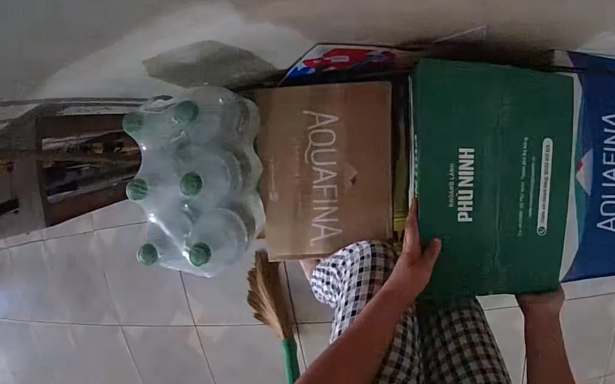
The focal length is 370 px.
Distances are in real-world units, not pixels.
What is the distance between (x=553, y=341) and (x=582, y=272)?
0.829 ft

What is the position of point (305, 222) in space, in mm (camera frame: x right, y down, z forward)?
(-4, 62, 776)

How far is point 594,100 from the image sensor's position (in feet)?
1.730

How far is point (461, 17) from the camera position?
0.503 m

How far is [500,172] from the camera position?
49.7 cm

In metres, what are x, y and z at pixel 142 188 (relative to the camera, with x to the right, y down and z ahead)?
(-0.238, -0.014, 0.492)

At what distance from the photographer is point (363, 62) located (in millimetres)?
658

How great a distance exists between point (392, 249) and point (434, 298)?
0.359ft

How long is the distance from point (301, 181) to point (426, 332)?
38.5 centimetres

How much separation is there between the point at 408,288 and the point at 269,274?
0.705 metres

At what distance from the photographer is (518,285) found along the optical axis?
0.514 m

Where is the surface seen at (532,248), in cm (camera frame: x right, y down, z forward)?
(34.8, 8.2, 49.7)

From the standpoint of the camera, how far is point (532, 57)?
0.541 m

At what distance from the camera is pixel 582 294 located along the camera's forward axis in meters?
1.014

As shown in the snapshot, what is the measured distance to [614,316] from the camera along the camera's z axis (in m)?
0.959

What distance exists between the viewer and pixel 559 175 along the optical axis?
0.475 metres

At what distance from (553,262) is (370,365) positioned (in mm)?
343

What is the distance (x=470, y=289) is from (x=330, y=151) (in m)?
0.376
